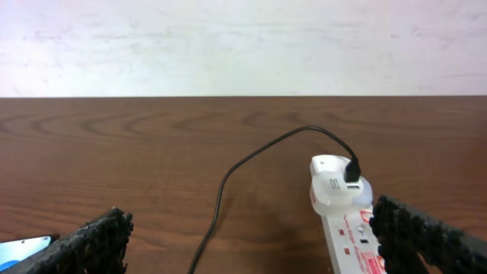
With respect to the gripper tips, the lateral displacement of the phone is 27.8 cm to the left.
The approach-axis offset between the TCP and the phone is 14.4 cm.
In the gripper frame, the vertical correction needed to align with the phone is 18.4 cm down.
